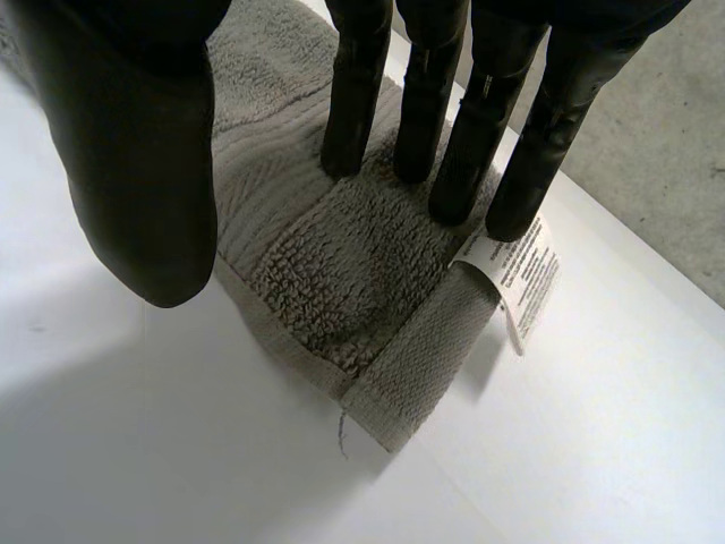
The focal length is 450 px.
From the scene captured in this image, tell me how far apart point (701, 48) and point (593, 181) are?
0.563 ft

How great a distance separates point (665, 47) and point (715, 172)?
0.15 meters

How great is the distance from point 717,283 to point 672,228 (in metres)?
0.08

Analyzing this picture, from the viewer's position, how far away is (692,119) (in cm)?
49.9

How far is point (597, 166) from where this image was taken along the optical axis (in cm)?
56.3

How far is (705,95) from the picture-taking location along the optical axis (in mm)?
488

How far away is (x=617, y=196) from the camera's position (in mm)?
559

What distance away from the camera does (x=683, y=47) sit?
488mm

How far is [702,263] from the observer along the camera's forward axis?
0.53 meters

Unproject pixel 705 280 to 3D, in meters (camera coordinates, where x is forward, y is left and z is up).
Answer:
(0.530, -0.416, -0.015)

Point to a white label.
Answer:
[519,273]

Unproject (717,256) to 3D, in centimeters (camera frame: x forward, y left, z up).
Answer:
(51.8, -42.1, 1.4)

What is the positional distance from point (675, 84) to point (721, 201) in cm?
14.2

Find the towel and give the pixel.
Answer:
(329, 261)

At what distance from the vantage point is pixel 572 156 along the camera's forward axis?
57.6cm

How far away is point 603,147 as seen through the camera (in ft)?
1.82
